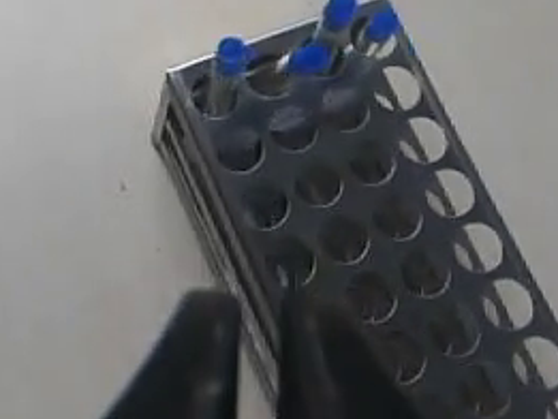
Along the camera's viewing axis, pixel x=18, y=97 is 0.519 m out.
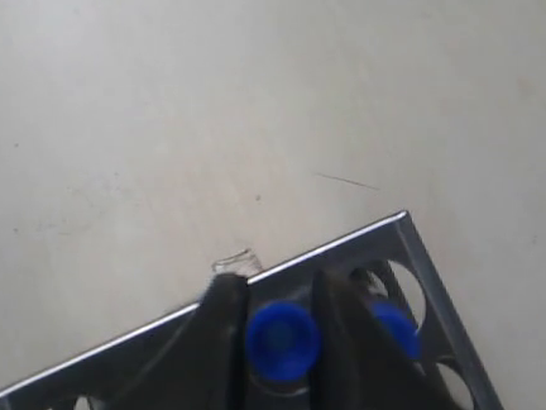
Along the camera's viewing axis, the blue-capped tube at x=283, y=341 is 0.099 m out.
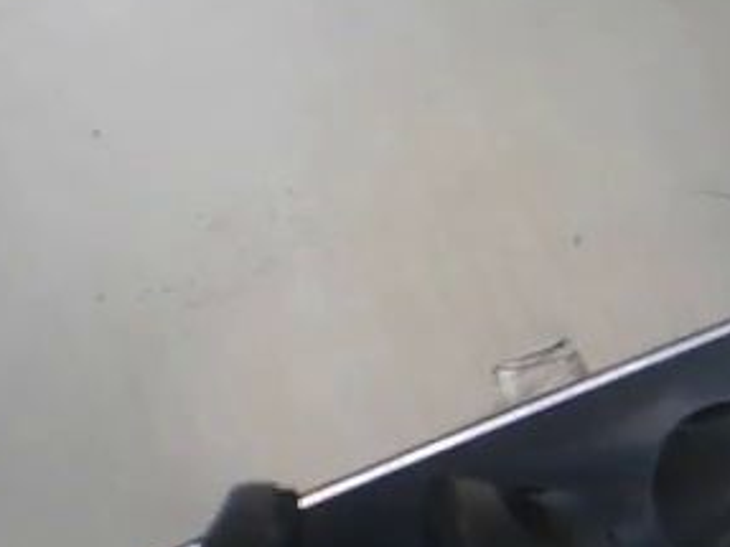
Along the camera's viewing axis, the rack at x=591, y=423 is 0.139 m out.
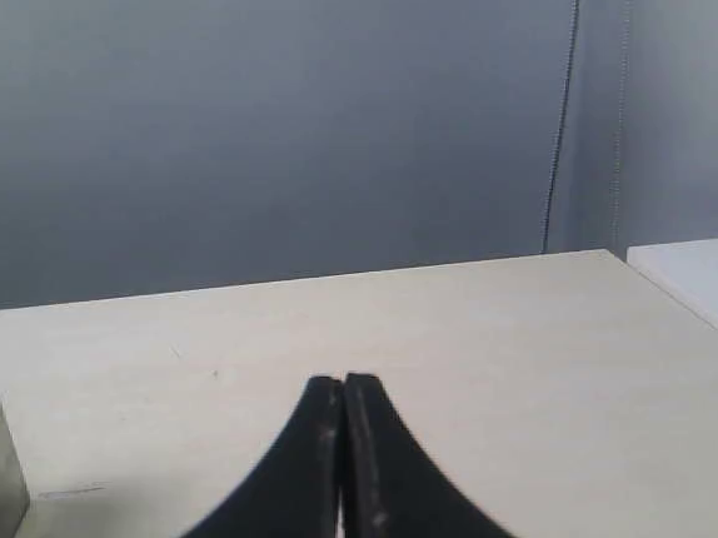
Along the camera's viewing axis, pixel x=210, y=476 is 0.422 m out.
